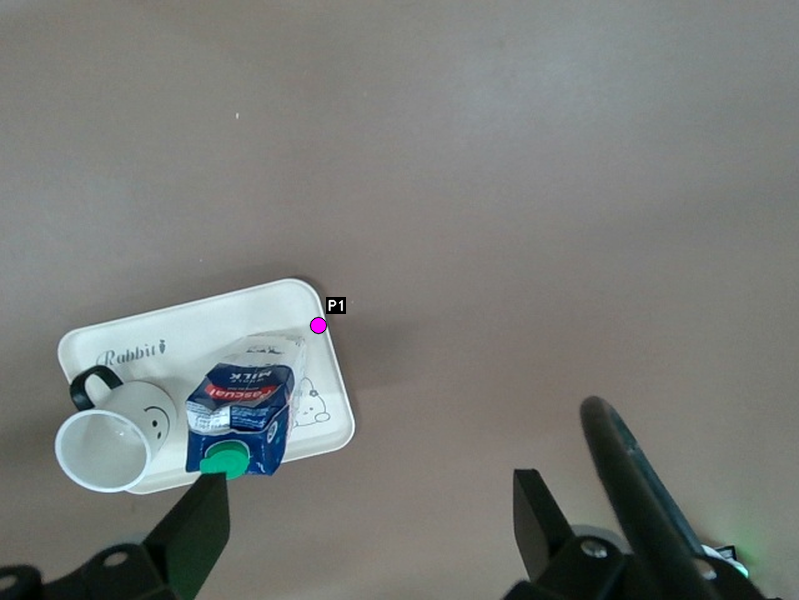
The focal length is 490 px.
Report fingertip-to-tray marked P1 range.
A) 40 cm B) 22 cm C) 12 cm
A)
